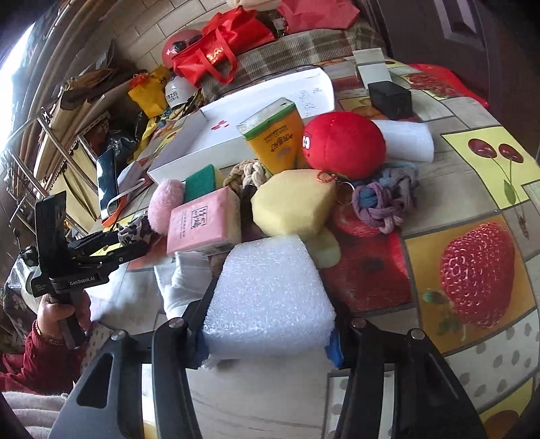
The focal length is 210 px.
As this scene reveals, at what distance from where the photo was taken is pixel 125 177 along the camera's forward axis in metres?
0.403

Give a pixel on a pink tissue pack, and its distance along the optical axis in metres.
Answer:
(203, 220), 0.168 metres

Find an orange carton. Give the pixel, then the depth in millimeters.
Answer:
[277,138], 162 millimeters

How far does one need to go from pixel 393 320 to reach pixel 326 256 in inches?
2.57

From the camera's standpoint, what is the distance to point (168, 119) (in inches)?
33.67

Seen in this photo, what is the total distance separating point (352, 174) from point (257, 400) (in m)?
0.170

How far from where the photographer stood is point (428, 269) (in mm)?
102

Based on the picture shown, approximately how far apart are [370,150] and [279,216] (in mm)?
82

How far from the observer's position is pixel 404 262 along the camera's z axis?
114 mm

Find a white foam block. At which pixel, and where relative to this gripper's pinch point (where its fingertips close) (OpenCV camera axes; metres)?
(270, 297), offset (0.000, -0.005, -0.037)

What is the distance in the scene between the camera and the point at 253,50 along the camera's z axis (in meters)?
0.545

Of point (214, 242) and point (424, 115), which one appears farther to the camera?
point (424, 115)

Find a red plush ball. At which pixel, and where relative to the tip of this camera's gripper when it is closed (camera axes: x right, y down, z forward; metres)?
(344, 145), offset (0.053, -0.095, 0.002)

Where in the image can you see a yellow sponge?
(294, 203)

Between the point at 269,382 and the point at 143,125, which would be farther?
the point at 143,125

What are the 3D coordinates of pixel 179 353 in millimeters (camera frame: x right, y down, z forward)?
(-33, 46, 62)

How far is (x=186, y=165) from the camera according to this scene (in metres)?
0.274

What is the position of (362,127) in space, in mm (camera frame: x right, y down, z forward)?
(68, -73, 126)

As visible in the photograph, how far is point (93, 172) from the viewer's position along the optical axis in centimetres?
82.6

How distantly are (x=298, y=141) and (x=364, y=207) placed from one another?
0.283ft

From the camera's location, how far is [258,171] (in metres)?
0.189
